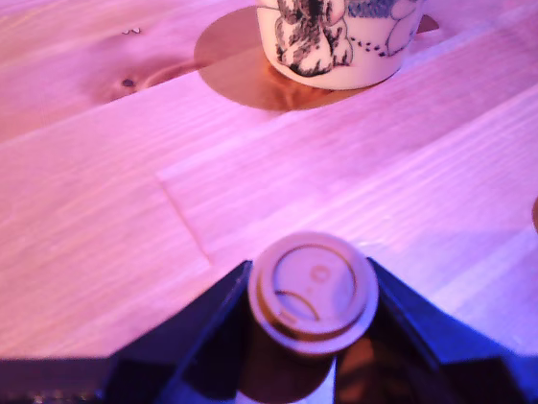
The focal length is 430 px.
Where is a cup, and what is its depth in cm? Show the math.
Location: (312, 286)
Edge pixels: (268, 248), (358, 338)
Apparent size = sqrt((358 - 268)**2 + (338 - 248)**2) = 127 px
Actual size ~ 3.0 cm
Depth = focal length * actual size / apparent size = 430 * 3.0 / 127 = 10.2 cm
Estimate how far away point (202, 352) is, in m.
0.083
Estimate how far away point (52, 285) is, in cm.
13.5
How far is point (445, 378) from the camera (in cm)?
7.0
